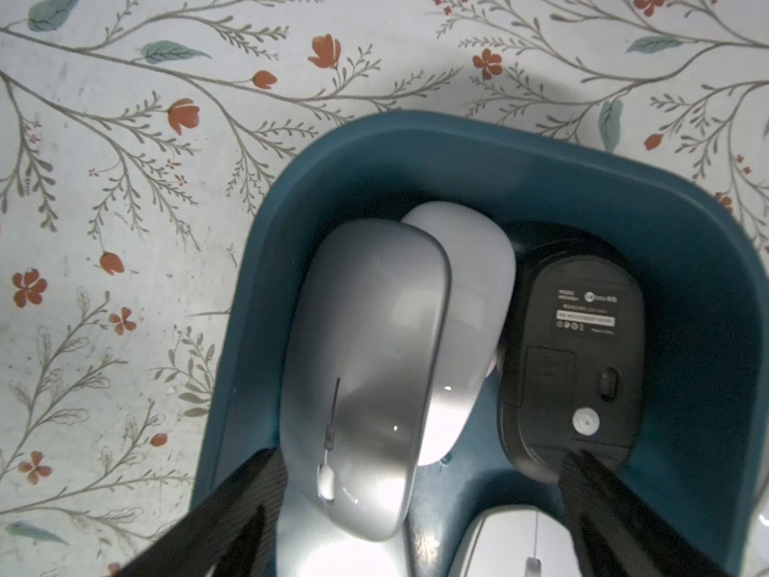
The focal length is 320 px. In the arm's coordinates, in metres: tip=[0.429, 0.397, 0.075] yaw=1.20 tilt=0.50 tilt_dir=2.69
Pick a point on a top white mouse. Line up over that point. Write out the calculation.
Top white mouse: at (471, 237)
Where the gripper would land: (429, 454)
Gap right in the image ≈ 0.018 m
Gap up in the image ≈ 0.070 m
Image right, in the arm's axes = (cos(yaw), sin(yaw)) = (cos(1.20), sin(1.20)) = (0.362, 0.932)
Image up, in the arm's axes = (-sin(yaw), cos(yaw)) = (-0.932, 0.362)
Move = gap right × image right + gap up × image up = 0.018 × (0.362, 0.932) + 0.070 × (-0.932, 0.362) = (-0.059, 0.042) m
New position = tip + move = (0.429, 0.397) + (-0.059, 0.042) = (0.370, 0.439) m
Length of the move = √((-0.059)² + 0.042²) = 0.072 m
Lined up before the move (within 0.02 m)? 0.072 ≥ 0.02, so no
